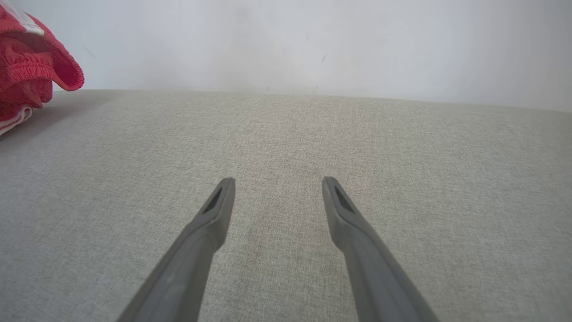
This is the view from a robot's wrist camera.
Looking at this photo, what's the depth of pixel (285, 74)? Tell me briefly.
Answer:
Roughly 17.2 inches from the viewpoint.
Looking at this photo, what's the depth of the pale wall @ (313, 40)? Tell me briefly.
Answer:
Roughly 15.1 inches from the viewpoint.
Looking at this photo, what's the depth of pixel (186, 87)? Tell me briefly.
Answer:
Roughly 20.1 inches from the viewpoint.
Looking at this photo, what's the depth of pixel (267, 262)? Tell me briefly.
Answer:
Roughly 5.2 inches from the viewpoint.
